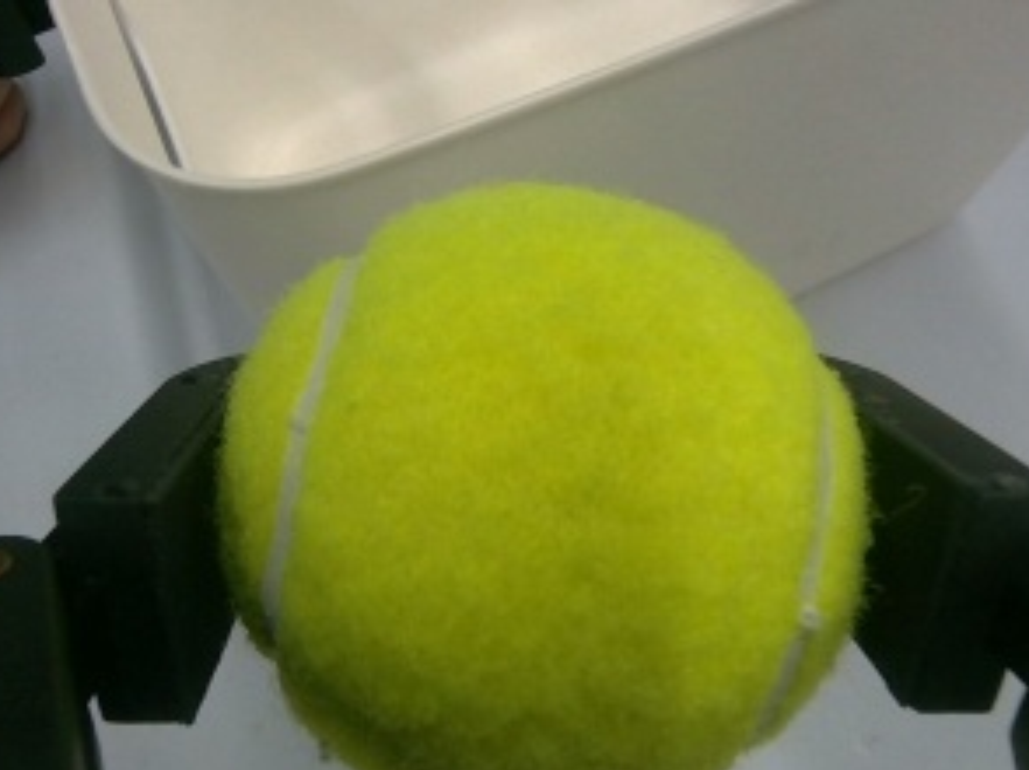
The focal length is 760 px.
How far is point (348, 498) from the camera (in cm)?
6.5
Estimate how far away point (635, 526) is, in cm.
6.2
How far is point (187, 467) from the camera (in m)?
0.077
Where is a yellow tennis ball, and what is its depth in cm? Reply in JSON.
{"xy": [544, 509], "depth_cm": 6.2}
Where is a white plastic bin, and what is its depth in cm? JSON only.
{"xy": [596, 106], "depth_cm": 12.6}
